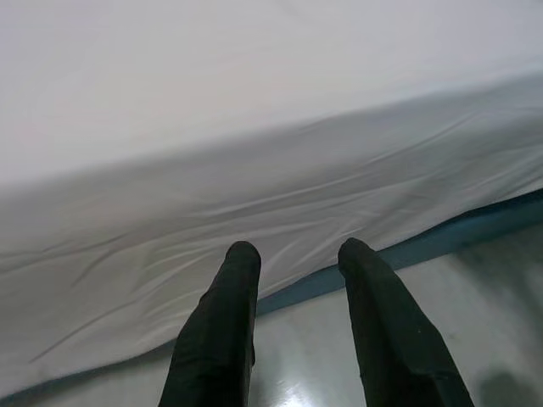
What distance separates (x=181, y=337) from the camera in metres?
0.07

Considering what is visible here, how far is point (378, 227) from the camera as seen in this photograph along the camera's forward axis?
34.4 centimetres

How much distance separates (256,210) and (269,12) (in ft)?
0.47

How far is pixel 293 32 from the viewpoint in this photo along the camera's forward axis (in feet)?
0.80

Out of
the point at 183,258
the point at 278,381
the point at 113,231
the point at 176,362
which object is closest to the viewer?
the point at 176,362

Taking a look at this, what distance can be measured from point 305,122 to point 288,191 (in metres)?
0.05

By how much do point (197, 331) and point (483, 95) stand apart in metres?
0.25

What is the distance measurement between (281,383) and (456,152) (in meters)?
0.46

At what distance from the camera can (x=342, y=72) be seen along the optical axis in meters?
0.24

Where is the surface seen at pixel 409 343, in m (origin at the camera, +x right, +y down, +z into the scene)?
(0.025, 0.026, 0.063)

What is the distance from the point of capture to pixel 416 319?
6.7 cm

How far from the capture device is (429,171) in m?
0.28

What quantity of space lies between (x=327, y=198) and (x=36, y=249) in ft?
0.69

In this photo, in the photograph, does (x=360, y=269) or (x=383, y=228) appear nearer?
(x=360, y=269)

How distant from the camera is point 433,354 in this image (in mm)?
61

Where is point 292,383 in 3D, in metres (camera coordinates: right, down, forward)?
(0.032, 0.290, 0.559)

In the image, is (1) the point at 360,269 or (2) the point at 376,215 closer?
(1) the point at 360,269

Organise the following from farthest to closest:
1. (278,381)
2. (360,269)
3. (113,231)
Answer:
(278,381) → (113,231) → (360,269)

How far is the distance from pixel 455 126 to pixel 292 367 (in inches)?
18.52

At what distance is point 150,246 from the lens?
0.25 m

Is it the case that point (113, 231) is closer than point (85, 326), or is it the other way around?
point (113, 231)

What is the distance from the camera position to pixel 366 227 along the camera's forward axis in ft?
1.11

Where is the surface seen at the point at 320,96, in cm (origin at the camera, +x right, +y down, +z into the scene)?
(3.4, -7.6, 24.6)
